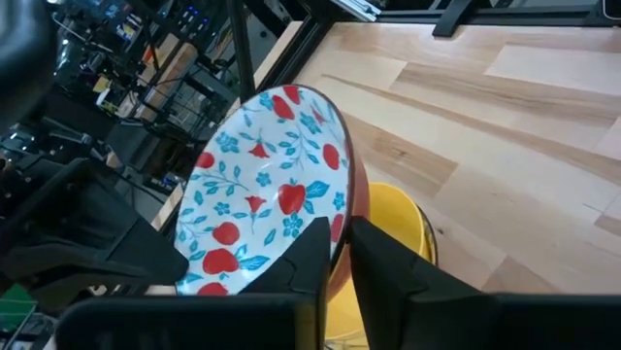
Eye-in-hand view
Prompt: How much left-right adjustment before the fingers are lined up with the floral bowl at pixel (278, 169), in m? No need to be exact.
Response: 0.03 metres to the left

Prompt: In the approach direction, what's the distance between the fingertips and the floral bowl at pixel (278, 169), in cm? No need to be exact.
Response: about 7 centimetres

